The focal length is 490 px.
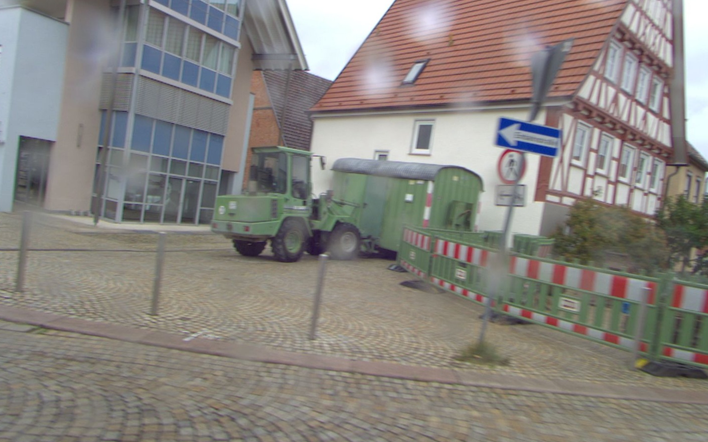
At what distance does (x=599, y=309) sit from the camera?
32.7 ft

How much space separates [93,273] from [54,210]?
14.9m

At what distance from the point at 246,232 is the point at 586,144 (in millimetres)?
10812

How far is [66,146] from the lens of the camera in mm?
20346

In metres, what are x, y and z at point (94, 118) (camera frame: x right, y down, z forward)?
(-11.03, -4.21, 21.13)

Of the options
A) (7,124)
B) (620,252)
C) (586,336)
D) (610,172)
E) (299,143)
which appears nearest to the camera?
(586,336)

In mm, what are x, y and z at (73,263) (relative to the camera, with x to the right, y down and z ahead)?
(-4904, 708, 8690)

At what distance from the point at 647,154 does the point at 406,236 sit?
12.1 meters

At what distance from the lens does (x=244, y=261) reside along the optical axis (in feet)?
37.1

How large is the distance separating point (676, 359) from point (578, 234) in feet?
25.2

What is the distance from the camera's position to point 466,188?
13434 mm

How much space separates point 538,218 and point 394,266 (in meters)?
4.51

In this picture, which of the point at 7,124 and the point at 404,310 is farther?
the point at 7,124

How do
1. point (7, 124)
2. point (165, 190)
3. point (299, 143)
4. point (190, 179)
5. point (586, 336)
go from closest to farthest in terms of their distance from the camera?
point (586, 336) < point (7, 124) < point (190, 179) < point (165, 190) < point (299, 143)

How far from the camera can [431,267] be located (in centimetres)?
950

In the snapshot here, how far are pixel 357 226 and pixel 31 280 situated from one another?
26.3ft

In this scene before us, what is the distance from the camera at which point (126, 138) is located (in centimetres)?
2036

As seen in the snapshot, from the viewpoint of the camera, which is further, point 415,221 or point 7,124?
point 7,124

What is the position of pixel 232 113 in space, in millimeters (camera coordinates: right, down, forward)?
(-6780, -5795, 27576)

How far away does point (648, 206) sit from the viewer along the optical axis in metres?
18.8

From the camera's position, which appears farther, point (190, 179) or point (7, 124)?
point (190, 179)

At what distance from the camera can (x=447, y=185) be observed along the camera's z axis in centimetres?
1289

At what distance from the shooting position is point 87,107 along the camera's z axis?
20.8m
